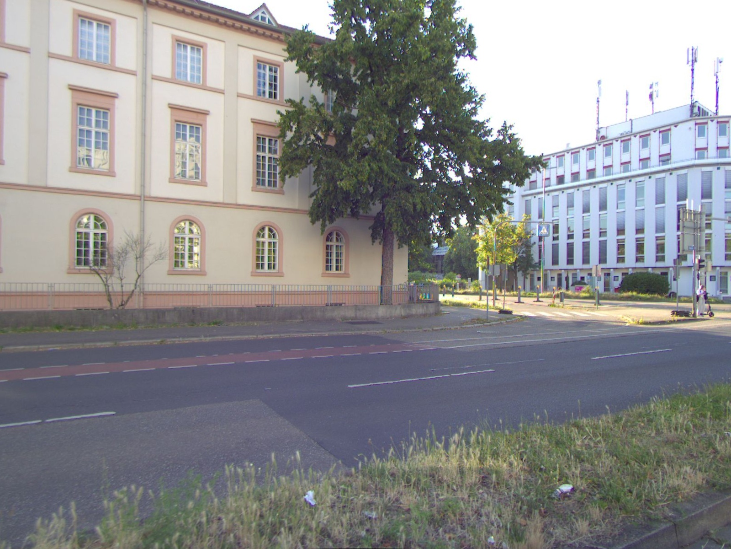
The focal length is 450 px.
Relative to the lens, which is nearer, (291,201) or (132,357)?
(132,357)

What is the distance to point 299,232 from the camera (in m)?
21.9

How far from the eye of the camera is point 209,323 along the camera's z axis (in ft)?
50.4

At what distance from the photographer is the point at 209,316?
622 inches

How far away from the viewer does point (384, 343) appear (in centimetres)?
1147

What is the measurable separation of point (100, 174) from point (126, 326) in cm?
737

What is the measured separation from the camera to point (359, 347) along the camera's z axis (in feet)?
35.0

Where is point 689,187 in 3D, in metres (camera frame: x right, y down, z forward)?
(39.60, -10.18, 55.23)

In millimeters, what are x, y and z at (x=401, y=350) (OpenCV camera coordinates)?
(821, 1638, 10156)

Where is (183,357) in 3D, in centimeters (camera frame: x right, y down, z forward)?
(-372, 162, 919)

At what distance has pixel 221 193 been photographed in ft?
66.0

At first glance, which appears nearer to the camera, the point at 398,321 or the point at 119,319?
the point at 119,319

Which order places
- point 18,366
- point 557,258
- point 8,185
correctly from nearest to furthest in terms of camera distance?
point 18,366 < point 8,185 < point 557,258

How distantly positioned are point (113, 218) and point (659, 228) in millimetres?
62078

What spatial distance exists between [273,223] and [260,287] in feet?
9.74

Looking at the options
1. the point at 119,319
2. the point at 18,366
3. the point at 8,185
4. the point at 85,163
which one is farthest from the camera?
the point at 85,163

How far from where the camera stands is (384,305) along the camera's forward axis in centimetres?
1939

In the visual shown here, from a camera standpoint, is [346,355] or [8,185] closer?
[346,355]

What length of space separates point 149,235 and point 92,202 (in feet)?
7.65

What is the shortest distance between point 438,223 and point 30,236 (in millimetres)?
17937

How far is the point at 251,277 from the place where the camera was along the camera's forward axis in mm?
20732

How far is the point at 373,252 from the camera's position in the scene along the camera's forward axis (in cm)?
2397

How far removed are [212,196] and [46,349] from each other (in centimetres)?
1080
